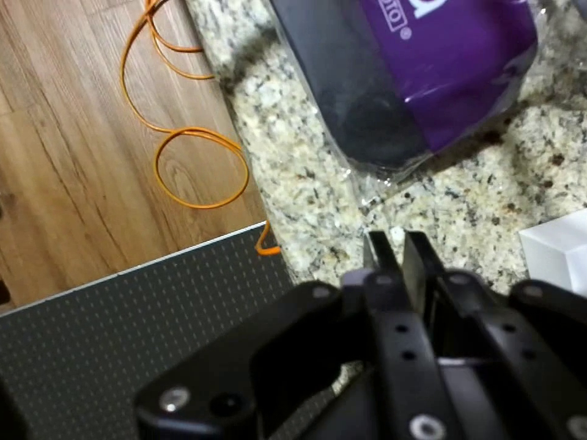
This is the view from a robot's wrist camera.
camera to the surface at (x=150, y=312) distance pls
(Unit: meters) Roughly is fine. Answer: 1.17 meters.
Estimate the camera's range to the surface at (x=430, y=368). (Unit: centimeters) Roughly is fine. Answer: 8 centimeters.
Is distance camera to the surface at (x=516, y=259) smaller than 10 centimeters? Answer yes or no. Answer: No.
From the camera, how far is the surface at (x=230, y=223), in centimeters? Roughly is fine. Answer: 114 centimeters.
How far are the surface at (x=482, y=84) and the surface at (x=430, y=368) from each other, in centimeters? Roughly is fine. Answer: 15 centimeters.
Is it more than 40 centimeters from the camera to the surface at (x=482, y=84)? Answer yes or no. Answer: No.
